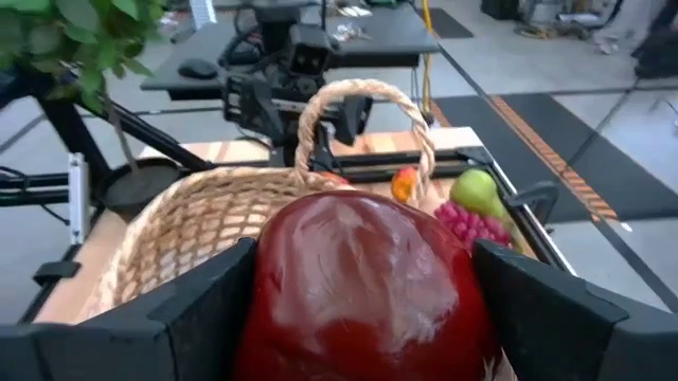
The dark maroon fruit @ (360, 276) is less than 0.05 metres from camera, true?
no
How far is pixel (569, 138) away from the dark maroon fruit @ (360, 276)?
2.79 metres
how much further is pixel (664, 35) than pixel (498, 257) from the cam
2.80 metres
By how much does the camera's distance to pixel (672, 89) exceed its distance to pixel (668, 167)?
0.83 metres
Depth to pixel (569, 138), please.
2.34 metres
